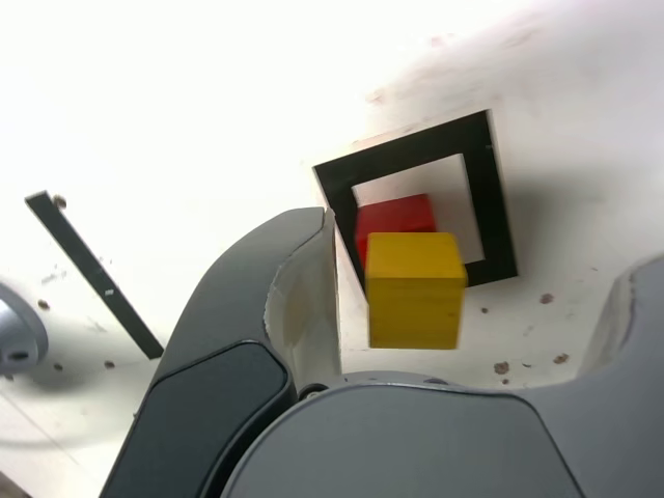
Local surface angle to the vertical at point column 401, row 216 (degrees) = 1
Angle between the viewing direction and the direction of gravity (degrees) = 31
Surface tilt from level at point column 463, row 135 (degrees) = 0
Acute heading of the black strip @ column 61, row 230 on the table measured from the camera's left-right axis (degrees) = 68
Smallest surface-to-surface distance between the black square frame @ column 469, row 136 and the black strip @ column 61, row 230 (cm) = 17
